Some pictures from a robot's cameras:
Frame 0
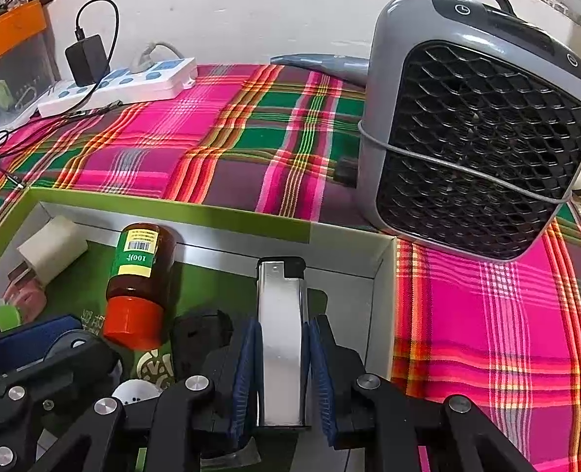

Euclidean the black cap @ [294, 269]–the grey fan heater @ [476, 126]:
100 mm
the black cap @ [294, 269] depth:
135 mm
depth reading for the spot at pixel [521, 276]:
153 mm
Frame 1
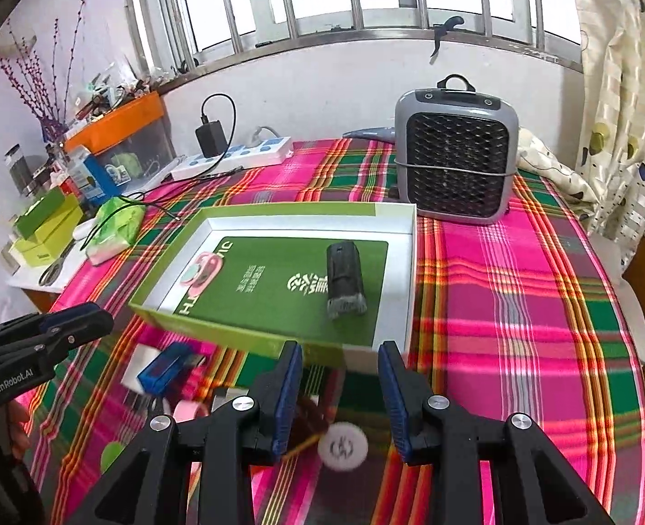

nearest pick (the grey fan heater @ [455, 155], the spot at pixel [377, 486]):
the spot at pixel [377, 486]
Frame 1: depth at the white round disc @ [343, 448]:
124 mm
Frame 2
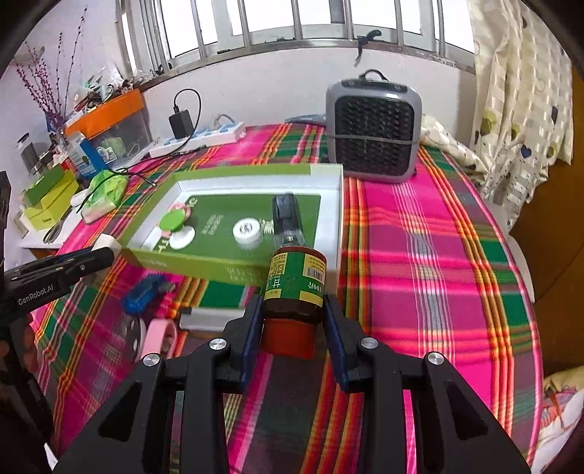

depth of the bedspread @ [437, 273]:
171 mm
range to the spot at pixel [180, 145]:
440 mm
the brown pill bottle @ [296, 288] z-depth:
103 mm
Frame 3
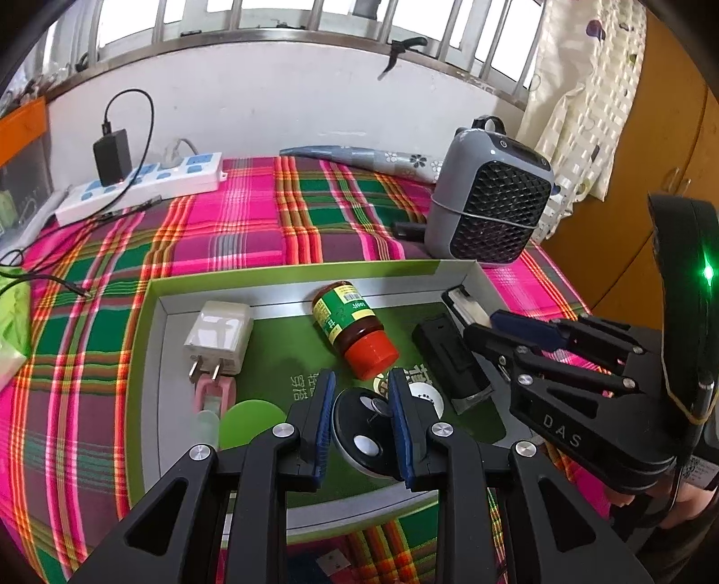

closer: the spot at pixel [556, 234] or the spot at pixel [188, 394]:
the spot at pixel [188, 394]
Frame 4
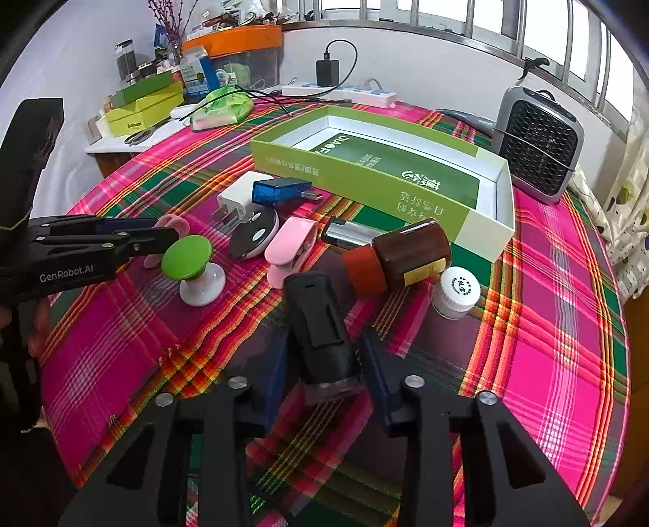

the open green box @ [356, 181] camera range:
182 mm
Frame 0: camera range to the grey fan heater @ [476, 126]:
98 mm
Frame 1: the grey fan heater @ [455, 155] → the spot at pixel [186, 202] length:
402 mm
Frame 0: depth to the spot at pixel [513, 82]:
79 mm
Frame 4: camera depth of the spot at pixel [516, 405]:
94 mm
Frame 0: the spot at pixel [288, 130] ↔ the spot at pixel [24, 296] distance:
228 mm
